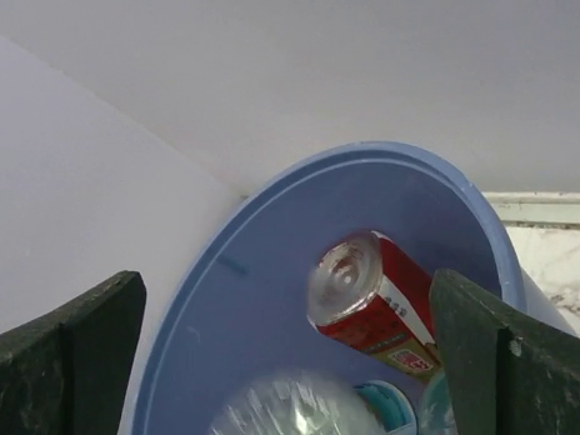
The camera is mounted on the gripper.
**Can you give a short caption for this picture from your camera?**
Looking into a blue bin with items inside

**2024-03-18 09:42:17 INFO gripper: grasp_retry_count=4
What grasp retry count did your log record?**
The log recorded a grasp retry count of 4.

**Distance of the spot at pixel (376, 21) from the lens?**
0.408 m

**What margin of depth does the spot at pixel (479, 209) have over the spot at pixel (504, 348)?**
0.122 m

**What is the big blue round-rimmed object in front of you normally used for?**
Holding things or rubbish

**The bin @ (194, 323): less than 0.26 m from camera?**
No

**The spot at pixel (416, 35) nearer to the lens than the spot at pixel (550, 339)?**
No

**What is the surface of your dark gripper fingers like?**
They have a fine, woven-looking texture.

